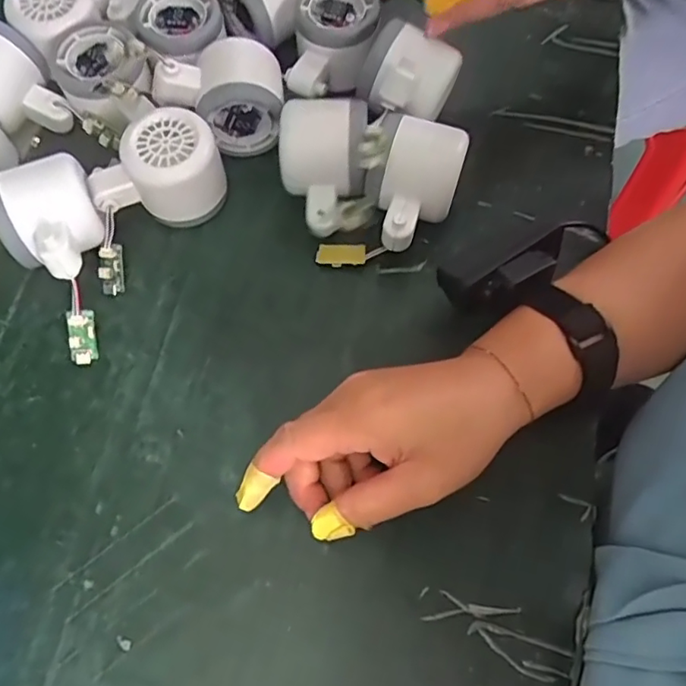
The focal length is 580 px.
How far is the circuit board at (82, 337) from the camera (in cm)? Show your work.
Edges: (82, 310), (88, 364)
Actual span ≈ 3.4 cm
Span in pixels = √((88 - 82)² + (364 - 310)²) = 54 px
Distance = focal length · actual span / span in pixels = 580 · 3.4 / 54 = 36.5 cm
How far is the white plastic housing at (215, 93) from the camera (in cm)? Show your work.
Edges: (152, 96), (284, 96)
Actual span ≈ 8.9 cm
Span in pixels = 284 - 152 = 132 px
Distance = focal length · actual span / span in pixels = 580 · 8.9 / 132 = 39.1 cm
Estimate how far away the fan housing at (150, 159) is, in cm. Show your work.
Edges: (87, 178), (227, 178)
Actual span ≈ 9.1 cm
Span in pixels = 227 - 87 = 140 px
Distance = focal length · actual span / span in pixels = 580 · 9.1 / 140 = 37.7 cm
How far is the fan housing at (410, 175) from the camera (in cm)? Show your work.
Edges: (426, 120), (391, 251)
Actual span ≈ 8.7 cm
Span in pixels = √((426 - 391)² + (251 - 120)²) = 136 px
Distance = focal length · actual span / span in pixels = 580 · 8.7 / 136 = 37.1 cm
